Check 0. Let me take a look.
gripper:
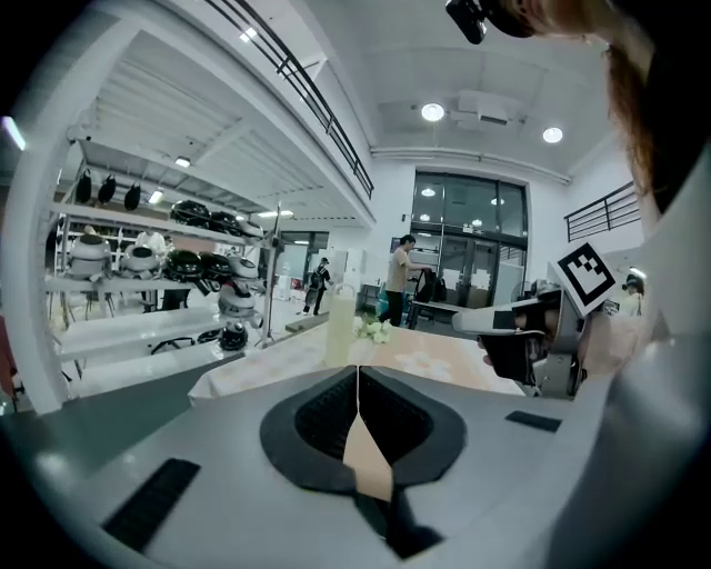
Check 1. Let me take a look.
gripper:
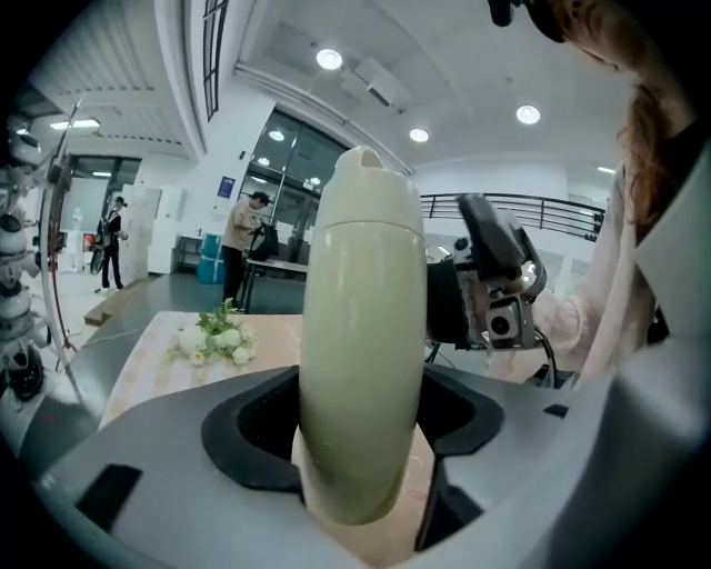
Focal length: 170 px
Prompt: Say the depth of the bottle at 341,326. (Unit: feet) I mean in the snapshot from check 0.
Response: 1.3ft

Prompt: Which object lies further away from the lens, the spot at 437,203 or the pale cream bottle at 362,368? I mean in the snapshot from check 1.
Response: the spot at 437,203

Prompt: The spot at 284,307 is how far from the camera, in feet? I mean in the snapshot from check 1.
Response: 8.8ft

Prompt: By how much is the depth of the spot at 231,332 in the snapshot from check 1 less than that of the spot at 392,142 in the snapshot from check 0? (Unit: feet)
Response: 13.1ft

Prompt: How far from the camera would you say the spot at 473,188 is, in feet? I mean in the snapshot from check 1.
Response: 12.2ft

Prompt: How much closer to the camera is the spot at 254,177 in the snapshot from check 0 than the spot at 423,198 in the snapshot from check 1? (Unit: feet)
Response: 7.1ft

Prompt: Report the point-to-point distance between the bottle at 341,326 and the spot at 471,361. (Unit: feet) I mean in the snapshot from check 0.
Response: 1.6ft

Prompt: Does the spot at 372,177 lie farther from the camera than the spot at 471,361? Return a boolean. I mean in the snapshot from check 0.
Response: true

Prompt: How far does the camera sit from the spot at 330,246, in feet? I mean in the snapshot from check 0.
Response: 17.1ft

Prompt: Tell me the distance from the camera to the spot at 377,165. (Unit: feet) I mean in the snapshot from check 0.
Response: 15.6ft

